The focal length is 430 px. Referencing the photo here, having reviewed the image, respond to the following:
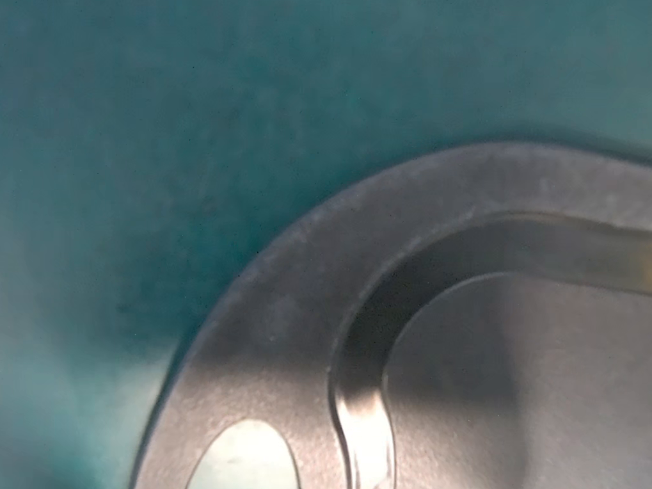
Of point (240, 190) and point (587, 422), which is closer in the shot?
point (240, 190)

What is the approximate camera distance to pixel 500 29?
6.3cm

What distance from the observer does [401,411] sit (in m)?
0.085

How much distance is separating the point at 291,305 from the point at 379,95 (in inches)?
1.35

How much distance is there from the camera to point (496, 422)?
88mm

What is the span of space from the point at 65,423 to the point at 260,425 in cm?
3.6

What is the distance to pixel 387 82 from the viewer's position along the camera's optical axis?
6.3cm

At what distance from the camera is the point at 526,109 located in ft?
0.218

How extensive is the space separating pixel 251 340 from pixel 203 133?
3.3cm

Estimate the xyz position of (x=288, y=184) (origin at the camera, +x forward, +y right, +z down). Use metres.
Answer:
(0.067, -0.006, -0.008)

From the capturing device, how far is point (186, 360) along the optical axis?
0.245ft

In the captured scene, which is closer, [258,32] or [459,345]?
[258,32]

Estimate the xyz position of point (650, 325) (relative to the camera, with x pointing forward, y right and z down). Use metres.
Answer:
(0.082, 0.064, 0.015)

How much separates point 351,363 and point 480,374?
27 millimetres

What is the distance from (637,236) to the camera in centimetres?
7.6

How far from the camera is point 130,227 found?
0.218ft

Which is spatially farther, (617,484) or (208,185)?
(617,484)

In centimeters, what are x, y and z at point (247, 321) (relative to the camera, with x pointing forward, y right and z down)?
(7.4, -1.4, 1.3)

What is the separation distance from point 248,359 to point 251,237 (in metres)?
0.022

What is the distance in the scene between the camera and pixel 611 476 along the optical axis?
95mm
